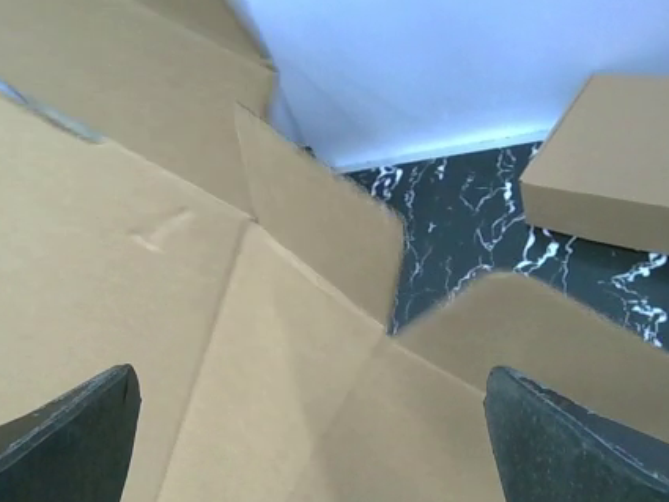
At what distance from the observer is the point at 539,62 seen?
2.502ft

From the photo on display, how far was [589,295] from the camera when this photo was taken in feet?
2.076

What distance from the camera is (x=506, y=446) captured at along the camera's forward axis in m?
0.132

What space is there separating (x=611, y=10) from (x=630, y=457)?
2.363ft

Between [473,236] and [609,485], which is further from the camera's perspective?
[473,236]

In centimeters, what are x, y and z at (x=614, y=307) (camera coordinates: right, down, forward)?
(27.6, 5.6, 61.1)

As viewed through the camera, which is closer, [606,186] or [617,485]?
[617,485]

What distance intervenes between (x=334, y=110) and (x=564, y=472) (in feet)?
2.724

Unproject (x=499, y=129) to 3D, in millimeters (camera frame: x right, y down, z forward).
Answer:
(220, -160, 843)

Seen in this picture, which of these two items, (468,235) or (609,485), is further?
(468,235)

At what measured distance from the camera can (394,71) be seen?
0.819 m

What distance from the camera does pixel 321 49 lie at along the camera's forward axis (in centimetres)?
81.9

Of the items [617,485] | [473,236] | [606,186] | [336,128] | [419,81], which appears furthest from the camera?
[336,128]

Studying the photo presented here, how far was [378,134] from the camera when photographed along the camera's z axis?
912mm

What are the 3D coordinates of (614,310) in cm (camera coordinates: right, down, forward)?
(27.5, 5.9, 60.9)

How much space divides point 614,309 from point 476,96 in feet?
1.131

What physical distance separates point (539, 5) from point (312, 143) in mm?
377

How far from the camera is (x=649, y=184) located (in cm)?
61.1

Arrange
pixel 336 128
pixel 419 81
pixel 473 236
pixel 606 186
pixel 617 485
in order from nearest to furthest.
1. pixel 617 485
2. pixel 606 186
3. pixel 473 236
4. pixel 419 81
5. pixel 336 128

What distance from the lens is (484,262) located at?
72.1 centimetres

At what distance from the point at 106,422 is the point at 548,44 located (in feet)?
2.424

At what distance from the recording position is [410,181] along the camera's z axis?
2.846ft

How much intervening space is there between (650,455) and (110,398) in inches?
3.97
